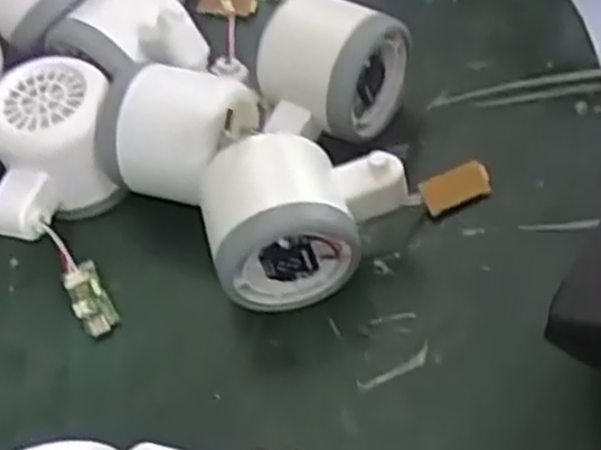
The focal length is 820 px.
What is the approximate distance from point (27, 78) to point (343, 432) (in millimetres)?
214

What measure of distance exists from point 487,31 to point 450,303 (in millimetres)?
166

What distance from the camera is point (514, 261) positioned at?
350 mm

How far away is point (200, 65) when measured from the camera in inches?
15.20

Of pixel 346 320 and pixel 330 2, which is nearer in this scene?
pixel 346 320

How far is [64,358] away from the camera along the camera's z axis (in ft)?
1.174

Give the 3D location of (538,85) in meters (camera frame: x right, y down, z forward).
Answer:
(0.118, -0.069, 0.405)

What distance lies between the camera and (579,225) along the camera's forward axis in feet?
1.163

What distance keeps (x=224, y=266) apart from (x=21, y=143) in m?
0.111

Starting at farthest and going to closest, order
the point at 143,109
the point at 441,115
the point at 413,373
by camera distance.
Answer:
1. the point at 441,115
2. the point at 143,109
3. the point at 413,373

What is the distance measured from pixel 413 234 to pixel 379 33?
92 mm

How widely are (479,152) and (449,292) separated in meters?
0.078

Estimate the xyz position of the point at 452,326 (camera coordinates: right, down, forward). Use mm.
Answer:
(64, 43, 338)

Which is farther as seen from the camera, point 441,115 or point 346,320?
point 441,115

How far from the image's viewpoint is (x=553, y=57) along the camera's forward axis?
413 mm

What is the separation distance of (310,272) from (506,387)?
0.306 feet

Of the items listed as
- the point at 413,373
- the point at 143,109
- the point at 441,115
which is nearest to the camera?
the point at 413,373

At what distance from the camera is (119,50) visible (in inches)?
15.39

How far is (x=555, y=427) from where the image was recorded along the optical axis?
301 mm

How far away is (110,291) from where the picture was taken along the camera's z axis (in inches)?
14.70

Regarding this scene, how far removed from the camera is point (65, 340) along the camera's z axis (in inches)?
14.22

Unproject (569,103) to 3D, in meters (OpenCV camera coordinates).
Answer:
(0.131, -0.059, 0.398)
